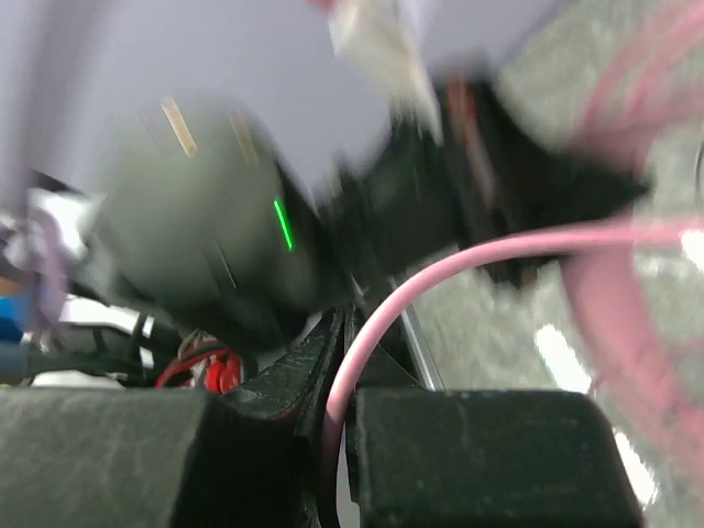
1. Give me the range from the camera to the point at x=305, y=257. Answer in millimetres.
180 millimetres
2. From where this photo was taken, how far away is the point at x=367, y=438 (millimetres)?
39 millimetres
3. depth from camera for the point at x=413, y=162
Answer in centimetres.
18.7 centimetres
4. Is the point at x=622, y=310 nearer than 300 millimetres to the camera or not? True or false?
true
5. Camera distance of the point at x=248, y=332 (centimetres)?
19.6 centimetres
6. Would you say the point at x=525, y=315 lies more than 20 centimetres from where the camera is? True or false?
true
